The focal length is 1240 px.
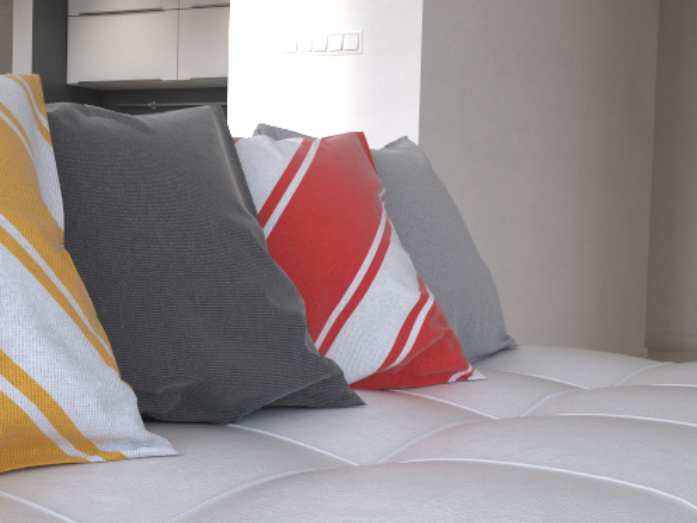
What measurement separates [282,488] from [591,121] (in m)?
4.46

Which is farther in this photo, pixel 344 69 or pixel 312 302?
pixel 344 69

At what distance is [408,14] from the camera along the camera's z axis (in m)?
4.00

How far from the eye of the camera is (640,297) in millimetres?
6109

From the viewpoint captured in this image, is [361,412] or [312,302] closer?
[361,412]

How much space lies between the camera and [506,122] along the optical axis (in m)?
4.59

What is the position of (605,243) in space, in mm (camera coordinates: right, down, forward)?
(1167, -83, 5609)

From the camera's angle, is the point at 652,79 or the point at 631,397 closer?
the point at 631,397

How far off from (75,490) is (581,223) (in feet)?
14.4

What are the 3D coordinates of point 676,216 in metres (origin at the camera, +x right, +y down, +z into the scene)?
(1.91, -0.26, 7.17)

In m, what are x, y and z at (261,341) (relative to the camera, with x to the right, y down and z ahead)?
(-0.10, 0.10, 1.51)

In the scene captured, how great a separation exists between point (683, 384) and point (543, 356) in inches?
12.9

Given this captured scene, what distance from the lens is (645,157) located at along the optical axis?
239 inches

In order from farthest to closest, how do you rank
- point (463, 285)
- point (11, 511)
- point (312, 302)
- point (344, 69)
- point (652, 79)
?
point (652, 79) → point (344, 69) → point (463, 285) → point (312, 302) → point (11, 511)

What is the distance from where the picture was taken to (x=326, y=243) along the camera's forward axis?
1.77 meters

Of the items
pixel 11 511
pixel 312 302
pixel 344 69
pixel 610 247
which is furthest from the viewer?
pixel 610 247

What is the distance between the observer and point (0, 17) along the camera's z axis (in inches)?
348

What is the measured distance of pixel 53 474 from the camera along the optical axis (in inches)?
46.2

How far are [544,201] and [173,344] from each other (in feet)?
12.1

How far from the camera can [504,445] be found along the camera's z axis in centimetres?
139

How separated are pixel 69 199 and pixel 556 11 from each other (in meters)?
3.83

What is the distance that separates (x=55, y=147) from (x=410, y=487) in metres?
0.62

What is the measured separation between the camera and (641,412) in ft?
5.55
